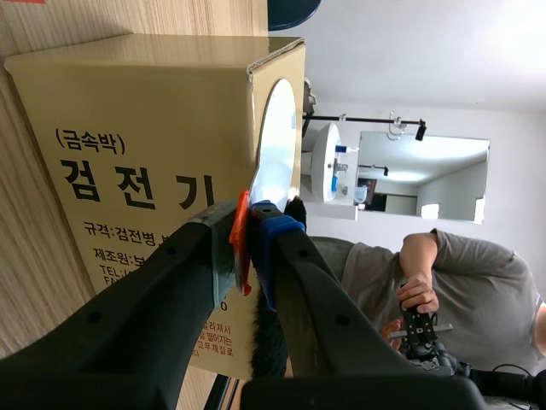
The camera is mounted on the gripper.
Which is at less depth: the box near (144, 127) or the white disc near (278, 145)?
That would be the box.
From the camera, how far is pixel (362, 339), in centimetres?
Pixel (362, 339) sits about 6.1 cm away.
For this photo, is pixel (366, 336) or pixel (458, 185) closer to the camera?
Should be pixel (366, 336).
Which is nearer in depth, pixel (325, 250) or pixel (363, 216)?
Pixel (325, 250) sits closer.
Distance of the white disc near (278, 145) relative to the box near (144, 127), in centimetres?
Straight line: 5.4 cm.
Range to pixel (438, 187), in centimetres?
Around 243.5 cm.
